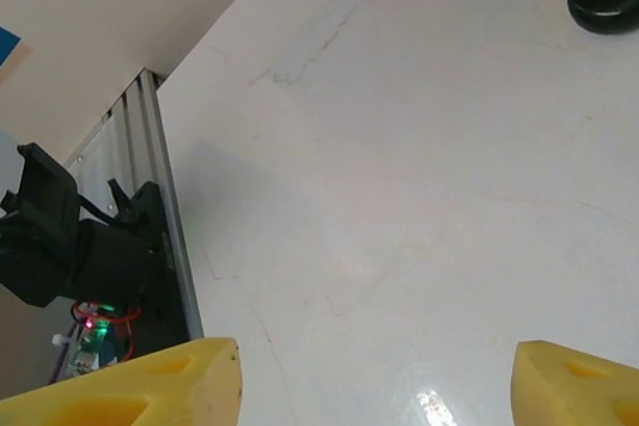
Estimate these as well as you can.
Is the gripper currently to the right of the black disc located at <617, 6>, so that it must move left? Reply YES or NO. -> NO
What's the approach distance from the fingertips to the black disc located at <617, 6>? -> 20.5 cm
